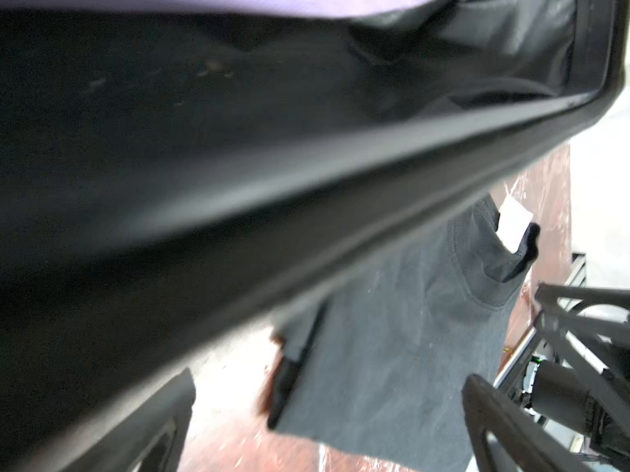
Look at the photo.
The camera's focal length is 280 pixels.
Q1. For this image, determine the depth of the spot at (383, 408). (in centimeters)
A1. 17.2 cm

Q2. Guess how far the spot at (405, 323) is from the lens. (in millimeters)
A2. 179 mm

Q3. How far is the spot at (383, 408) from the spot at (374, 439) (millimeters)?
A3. 20 mm

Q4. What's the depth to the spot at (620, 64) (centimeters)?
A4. 12.7 cm

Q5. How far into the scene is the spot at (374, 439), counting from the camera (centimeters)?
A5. 17.4 cm

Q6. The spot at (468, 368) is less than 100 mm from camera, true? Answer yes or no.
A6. No

